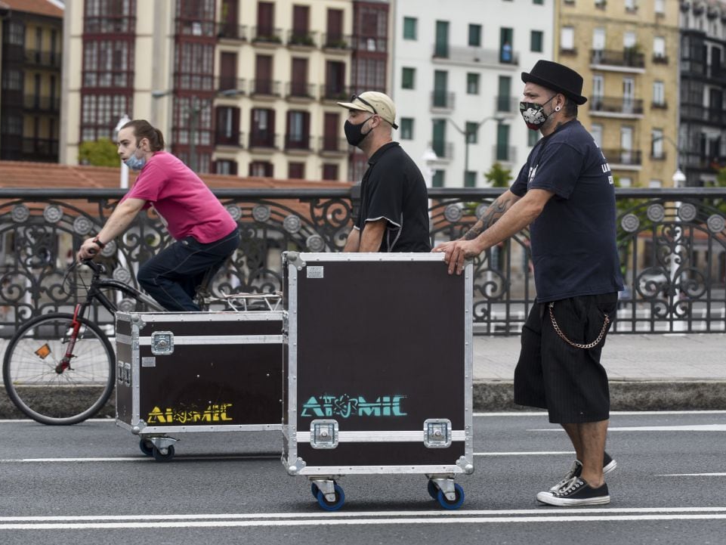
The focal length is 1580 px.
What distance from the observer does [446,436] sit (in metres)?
6.97

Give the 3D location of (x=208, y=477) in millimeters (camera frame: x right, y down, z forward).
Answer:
(-781, 1037, 8011)

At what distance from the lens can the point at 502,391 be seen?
1126 centimetres

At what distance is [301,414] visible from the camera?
22.7 ft

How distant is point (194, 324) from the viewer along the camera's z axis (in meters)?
8.65

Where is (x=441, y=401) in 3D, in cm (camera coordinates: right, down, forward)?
(35, 57, 699)

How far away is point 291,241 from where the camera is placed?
1441 cm

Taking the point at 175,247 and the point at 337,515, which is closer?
the point at 337,515

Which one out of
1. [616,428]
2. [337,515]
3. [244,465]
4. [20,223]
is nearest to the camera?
[337,515]

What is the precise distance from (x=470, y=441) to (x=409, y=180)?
1.41 m

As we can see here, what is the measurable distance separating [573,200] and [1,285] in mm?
8074

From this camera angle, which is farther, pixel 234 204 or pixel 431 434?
pixel 234 204

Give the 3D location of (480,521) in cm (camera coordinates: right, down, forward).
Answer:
(50, 106, 675)

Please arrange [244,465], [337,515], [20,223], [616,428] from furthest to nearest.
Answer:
1. [20,223]
2. [616,428]
3. [244,465]
4. [337,515]

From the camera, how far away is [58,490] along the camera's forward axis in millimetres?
7515

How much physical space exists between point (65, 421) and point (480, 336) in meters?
5.82

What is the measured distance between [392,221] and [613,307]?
3.75 feet

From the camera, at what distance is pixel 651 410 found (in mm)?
11411

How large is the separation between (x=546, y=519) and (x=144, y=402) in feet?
8.85

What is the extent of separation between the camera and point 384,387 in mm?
6958

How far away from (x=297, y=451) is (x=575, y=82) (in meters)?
2.10

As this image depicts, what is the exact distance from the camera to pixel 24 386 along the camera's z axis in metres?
10.4

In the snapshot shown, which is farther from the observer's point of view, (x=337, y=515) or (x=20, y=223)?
(x=20, y=223)
